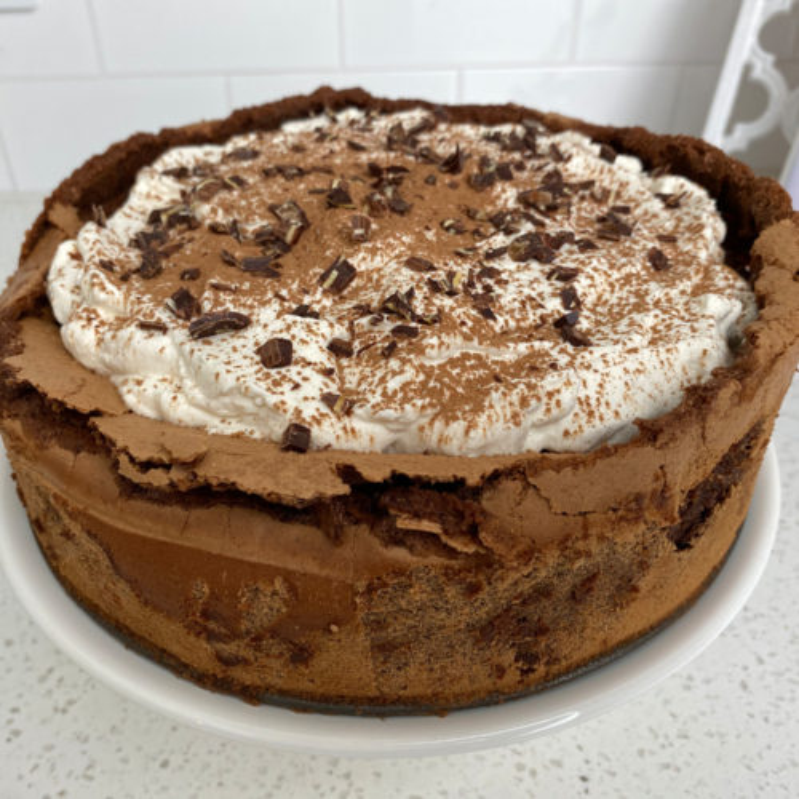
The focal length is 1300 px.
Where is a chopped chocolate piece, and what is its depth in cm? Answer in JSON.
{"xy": [218, 323], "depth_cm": 35.1}
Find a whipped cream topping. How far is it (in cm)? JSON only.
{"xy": [403, 286], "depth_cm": 37.1}
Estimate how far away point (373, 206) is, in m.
0.408
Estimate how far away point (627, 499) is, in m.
0.319
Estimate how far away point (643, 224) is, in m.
0.421
